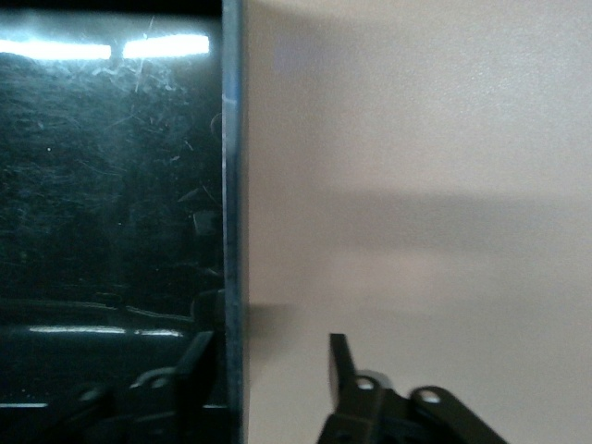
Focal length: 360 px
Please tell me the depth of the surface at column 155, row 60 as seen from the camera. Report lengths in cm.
Roughly 16.3 centimeters from the viewpoint.
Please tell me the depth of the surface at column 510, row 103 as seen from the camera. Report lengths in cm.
Roughly 17.4 centimeters from the viewpoint.
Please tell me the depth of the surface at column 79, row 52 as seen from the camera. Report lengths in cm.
Roughly 16.2 centimeters from the viewpoint.
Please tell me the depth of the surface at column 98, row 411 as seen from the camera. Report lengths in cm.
Roughly 10.3 centimeters from the viewpoint.
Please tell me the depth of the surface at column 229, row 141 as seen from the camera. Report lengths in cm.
Roughly 9.3 centimeters from the viewpoint.
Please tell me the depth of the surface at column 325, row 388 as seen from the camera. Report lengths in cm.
Roughly 20.5 centimeters from the viewpoint.
